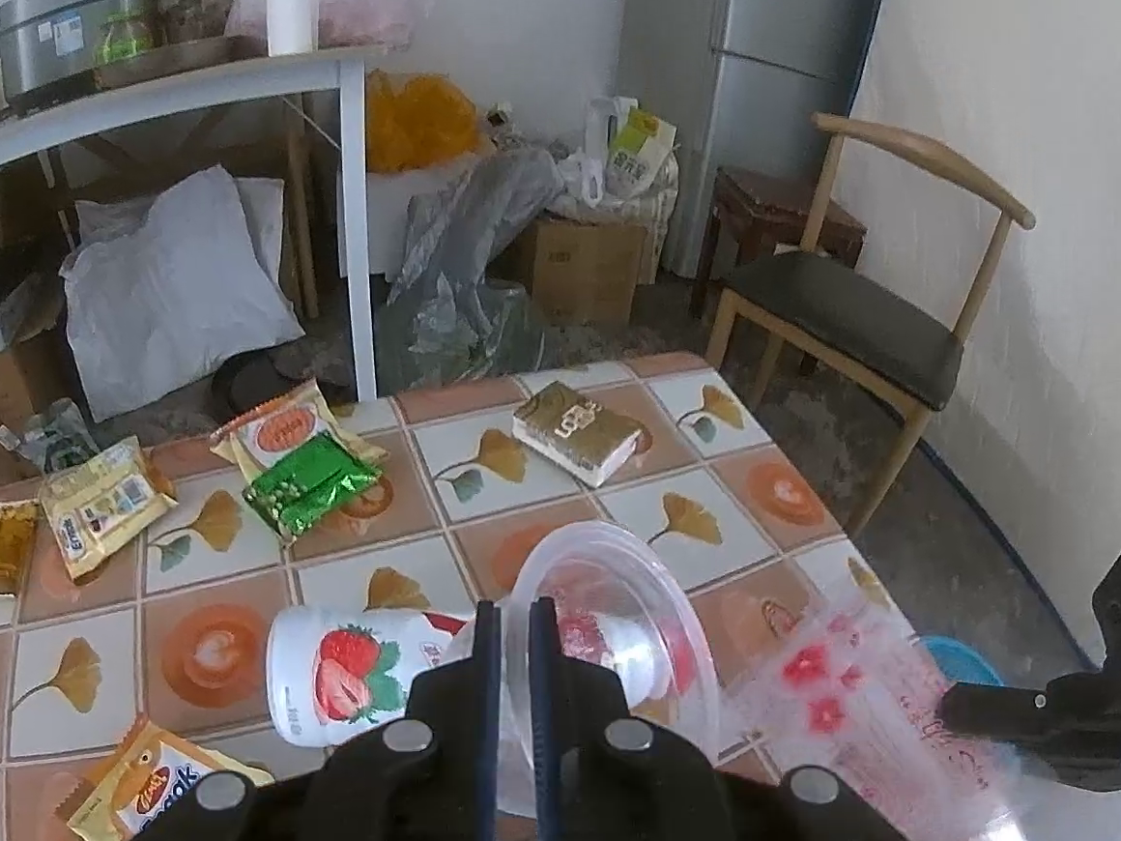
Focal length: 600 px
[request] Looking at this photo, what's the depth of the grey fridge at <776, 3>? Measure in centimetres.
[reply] 109.4 centimetres.
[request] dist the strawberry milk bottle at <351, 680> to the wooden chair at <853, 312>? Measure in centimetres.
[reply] 93.9 centimetres.
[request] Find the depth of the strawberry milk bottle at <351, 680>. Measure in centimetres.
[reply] 22.5 centimetres.
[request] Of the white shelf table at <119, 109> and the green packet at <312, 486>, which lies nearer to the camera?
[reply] The green packet.
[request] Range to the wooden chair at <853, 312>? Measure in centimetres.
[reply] 82.4 centimetres.
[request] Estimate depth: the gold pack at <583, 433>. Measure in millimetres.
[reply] 405 millimetres.
